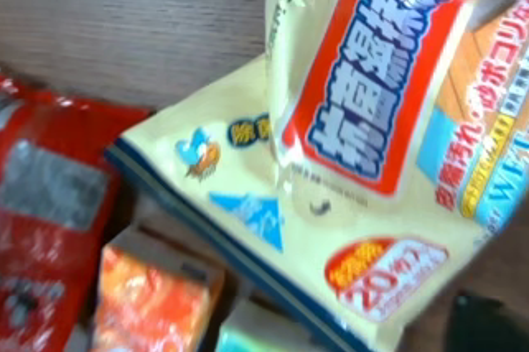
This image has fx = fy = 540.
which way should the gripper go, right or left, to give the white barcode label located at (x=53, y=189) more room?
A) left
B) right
B
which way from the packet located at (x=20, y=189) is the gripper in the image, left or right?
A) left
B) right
B
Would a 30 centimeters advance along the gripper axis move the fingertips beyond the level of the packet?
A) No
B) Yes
B
